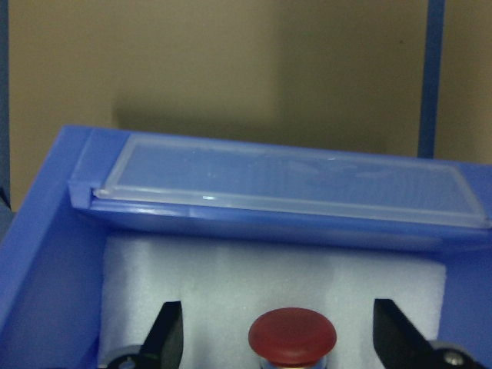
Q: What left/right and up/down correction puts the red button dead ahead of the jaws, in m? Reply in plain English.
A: Move the gripper 0.007 m to the right and 0.005 m down.
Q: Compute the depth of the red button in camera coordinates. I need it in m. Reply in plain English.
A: About 0.149 m from the camera.
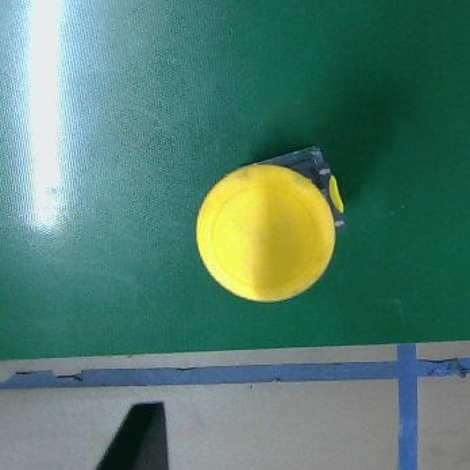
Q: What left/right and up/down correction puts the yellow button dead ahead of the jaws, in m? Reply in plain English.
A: Move the gripper 0.024 m to the left and 0.041 m up.
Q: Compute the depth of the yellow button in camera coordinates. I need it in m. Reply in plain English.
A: About 0.184 m from the camera.
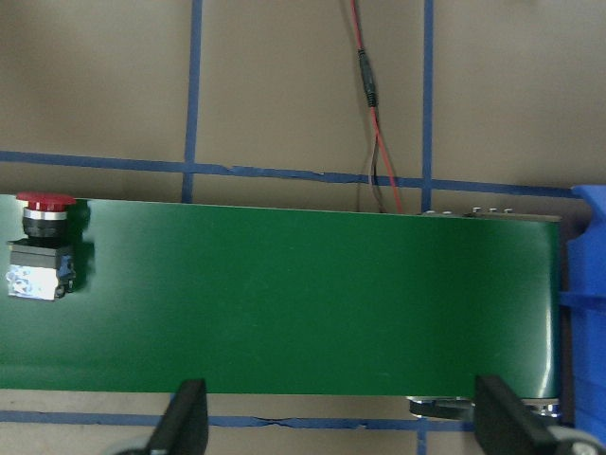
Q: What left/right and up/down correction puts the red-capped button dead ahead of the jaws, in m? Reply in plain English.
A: Move the gripper 0.213 m to the left and 0.058 m up.
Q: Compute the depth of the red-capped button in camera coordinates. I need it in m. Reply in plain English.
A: About 0.331 m from the camera.
